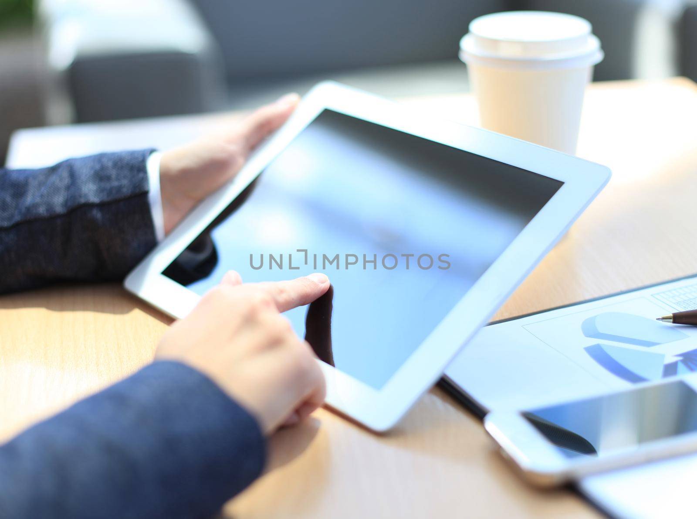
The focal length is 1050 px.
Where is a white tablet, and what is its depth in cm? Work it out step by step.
Location: (376, 239)
Opposite edges: (125, 281), (606, 180)
Size in the image = sqrt((606 - 125)**2 + (281 - 180)**2) = 491 px
Actual size ~ 27.1 cm
Distance from the camera = focal length * actual size / size in the image = 1050 * 27.1 / 491 = 58.0 cm
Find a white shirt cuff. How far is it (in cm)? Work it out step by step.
Location: (155, 195)
Opposite edges: (153, 152), (159, 242)
Size in the image = sqrt((159 - 153)**2 + (242 - 152)**2) = 90 px
Actual size ~ 5.6 cm
Distance from the camera = focal length * actual size / size in the image = 1050 * 5.6 / 90 = 65.3 cm
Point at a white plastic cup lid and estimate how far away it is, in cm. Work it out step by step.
Location: (531, 40)
Opposite edges: (461, 39), (599, 42)
Size in the image = sqrt((599 - 461)**2 + (42 - 39)**2) = 138 px
Actual size ~ 8.6 cm
Distance from the camera = focal length * actual size / size in the image = 1050 * 8.6 / 138 = 65.4 cm
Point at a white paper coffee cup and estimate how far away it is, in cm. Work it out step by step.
Location: (531, 74)
Opposite edges: (499, 12), (573, 153)
Size in the image = sqrt((573 - 499)**2 + (153 - 12)**2) = 159 px
Actual size ~ 10.0 cm
Distance from the camera = focal length * actual size / size in the image = 1050 * 10.0 / 159 = 66.0 cm
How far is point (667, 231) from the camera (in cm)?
66.2
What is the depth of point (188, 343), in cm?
50.0
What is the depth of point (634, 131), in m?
0.808
